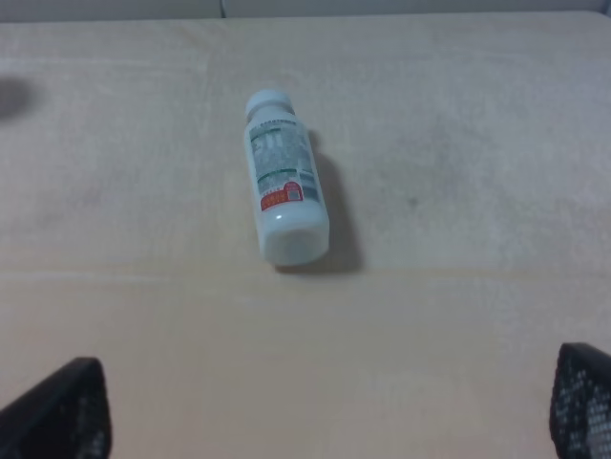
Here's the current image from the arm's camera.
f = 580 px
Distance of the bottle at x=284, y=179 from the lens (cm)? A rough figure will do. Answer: 42 centimetres
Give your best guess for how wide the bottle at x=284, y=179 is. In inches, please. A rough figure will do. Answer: 2 inches
